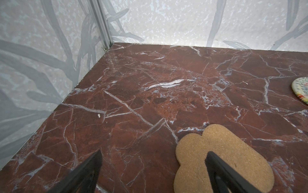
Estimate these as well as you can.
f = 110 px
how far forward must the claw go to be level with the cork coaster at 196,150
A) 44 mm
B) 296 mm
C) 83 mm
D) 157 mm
A
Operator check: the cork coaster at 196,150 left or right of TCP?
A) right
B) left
A
